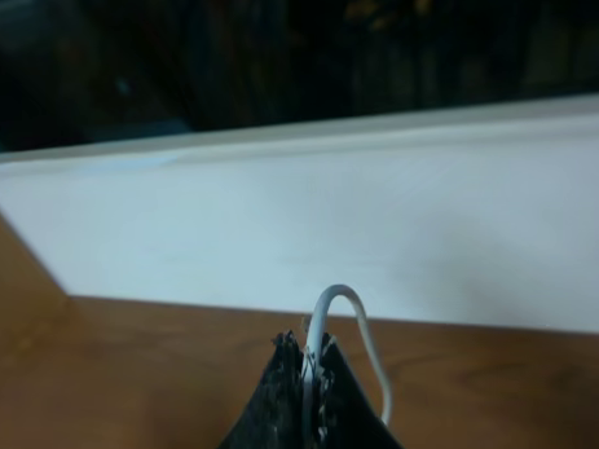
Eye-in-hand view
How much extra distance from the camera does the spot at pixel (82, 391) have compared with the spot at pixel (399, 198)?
21.8 centimetres
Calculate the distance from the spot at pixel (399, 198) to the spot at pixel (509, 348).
31.5 centimetres
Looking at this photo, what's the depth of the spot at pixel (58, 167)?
76.3 centimetres
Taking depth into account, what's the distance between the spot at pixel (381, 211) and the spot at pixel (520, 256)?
20.9 centimetres
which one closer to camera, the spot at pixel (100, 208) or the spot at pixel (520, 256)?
the spot at pixel (520, 256)
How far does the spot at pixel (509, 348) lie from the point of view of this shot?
67.1 centimetres
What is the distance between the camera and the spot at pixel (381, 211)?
61.9 centimetres
